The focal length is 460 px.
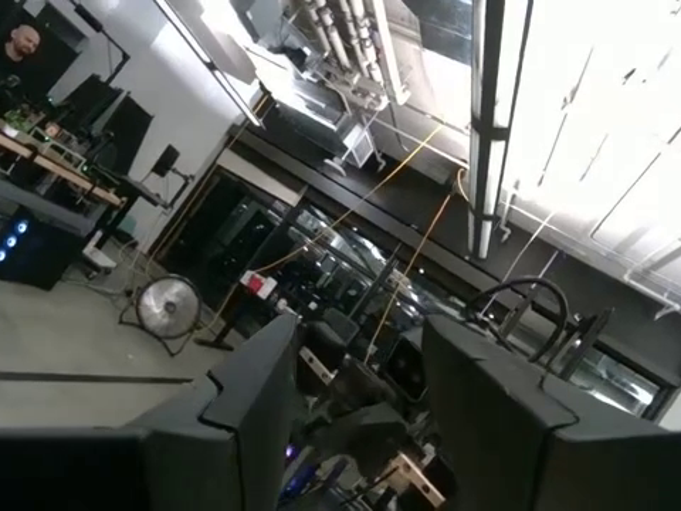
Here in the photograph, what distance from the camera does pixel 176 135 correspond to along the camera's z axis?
5.45 metres

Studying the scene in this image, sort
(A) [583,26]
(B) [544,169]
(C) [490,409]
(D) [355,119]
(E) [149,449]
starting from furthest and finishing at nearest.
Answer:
(D) [355,119]
(B) [544,169]
(A) [583,26]
(C) [490,409]
(E) [149,449]

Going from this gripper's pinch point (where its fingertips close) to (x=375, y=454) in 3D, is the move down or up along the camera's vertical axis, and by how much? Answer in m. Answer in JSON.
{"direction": "down", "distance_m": 0.139}

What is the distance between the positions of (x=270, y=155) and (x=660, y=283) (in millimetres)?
4457

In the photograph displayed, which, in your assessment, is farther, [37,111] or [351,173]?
[351,173]

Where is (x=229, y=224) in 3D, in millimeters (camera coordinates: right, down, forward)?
(-1377, -375, 5606)

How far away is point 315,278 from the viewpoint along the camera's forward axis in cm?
522.7

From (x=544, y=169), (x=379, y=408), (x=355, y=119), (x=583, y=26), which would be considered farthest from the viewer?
(x=355, y=119)

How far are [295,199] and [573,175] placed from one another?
305.8 cm

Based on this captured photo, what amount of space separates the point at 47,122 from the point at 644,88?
3843 millimetres

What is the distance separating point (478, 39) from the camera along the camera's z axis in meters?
1.77

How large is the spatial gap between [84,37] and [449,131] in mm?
3616

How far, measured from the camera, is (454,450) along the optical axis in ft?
0.29

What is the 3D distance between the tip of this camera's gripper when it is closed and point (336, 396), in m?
0.30

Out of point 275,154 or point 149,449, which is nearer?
point 149,449

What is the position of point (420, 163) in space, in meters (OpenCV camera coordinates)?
(0.924, -1.064, 5.397)

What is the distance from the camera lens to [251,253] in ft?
17.85

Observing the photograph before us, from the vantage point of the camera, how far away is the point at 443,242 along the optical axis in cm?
524.7

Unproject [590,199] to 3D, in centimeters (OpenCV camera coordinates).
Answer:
(211.6, -47.4, 396.4)

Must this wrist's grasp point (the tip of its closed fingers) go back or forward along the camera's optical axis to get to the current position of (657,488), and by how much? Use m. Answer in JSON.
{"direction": "back", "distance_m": 0.067}

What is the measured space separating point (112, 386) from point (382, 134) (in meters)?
3.87

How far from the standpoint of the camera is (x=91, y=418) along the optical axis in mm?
2286

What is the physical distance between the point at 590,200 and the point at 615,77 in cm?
147.0

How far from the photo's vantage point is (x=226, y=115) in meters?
5.78

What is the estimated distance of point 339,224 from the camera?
5.44 meters

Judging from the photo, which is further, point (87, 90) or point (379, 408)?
point (87, 90)

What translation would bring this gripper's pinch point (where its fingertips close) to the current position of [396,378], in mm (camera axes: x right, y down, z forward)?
(42, 86, 287)
